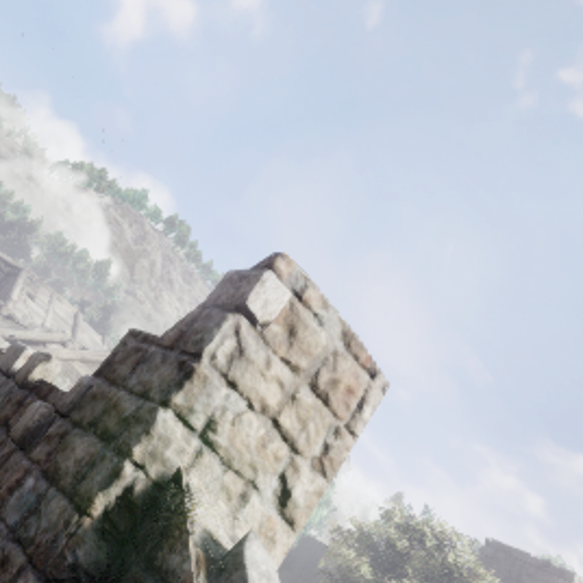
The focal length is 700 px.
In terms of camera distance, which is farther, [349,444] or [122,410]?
[349,444]

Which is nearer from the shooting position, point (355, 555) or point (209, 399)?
point (209, 399)

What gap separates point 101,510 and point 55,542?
29cm

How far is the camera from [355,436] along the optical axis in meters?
5.01

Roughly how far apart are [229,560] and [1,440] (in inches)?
146

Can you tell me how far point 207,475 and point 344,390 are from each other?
110cm

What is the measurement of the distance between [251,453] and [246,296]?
958mm

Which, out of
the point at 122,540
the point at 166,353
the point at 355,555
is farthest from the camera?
the point at 355,555

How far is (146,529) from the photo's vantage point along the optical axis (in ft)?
13.4

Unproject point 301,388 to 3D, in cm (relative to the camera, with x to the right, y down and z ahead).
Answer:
(3, 59, 474)

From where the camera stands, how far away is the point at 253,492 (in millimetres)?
4581

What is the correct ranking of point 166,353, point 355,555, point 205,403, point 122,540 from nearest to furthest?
1. point 122,540
2. point 205,403
3. point 166,353
4. point 355,555

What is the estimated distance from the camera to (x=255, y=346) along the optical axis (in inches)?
179

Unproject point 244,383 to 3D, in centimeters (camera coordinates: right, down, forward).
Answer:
(-32, 55, 450)

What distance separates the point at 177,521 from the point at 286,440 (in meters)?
1.05

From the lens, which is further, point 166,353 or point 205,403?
point 166,353

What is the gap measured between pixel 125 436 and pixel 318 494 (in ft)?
4.46

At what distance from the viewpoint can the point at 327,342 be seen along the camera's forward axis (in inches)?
190

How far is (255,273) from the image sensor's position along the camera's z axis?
15.1 ft

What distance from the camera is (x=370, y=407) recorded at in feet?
16.6

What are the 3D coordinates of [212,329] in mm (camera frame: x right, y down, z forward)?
(-528, 221, 4497)

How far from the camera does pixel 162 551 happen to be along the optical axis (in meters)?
3.85

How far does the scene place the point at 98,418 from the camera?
184 inches
